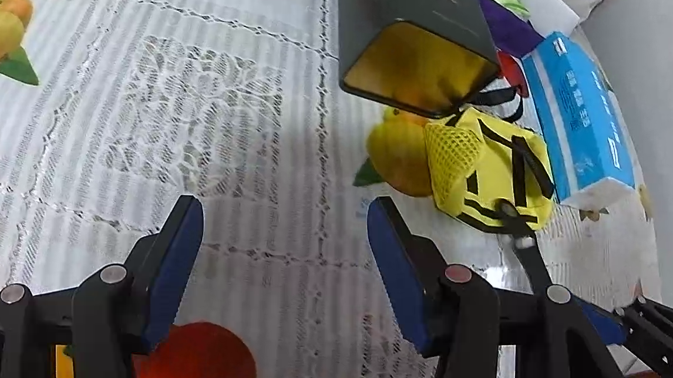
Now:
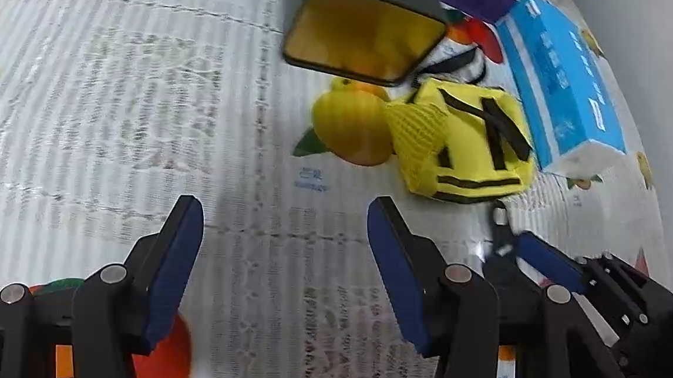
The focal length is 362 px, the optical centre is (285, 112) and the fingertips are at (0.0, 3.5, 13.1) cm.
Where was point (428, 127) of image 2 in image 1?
[460, 149]
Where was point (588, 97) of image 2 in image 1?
[607, 136]
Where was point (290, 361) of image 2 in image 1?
out of view
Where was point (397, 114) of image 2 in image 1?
[434, 134]
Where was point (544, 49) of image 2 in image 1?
[568, 87]
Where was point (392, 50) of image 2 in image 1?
[436, 80]
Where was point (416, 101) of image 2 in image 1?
[453, 125]
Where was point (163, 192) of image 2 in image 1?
[230, 221]
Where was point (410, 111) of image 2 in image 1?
[446, 132]
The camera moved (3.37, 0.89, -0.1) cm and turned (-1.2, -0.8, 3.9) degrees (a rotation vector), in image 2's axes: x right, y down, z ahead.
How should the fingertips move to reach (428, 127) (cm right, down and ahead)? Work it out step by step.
In image 1: (460, 149)
Lens distortion: too large to triangulate
Depth by eye ~ 17.5 cm
Right of the camera ~ 7.3 cm
Down from the camera ~ 0.8 cm
From the fingertips = (right, down, depth) - fingertips = (7.3, 0.8, 17.5) - (0.0, 3.5, 13.1) = (7.3, -2.7, 4.4) cm
Between the fingers? no
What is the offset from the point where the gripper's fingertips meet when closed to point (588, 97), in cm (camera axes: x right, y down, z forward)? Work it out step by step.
In image 1: (607, 136)
Lens distortion: too large to triangulate
Depth by eye ~ 20.6 cm
Right of the camera ~ 23.4 cm
Down from the camera ~ -1.2 cm
From the fingertips = (right, down, depth) - fingertips = (23.4, -1.2, 20.6) - (0.0, 3.5, 13.1) = (23.4, -4.7, 7.5) cm
Between the fingers? no
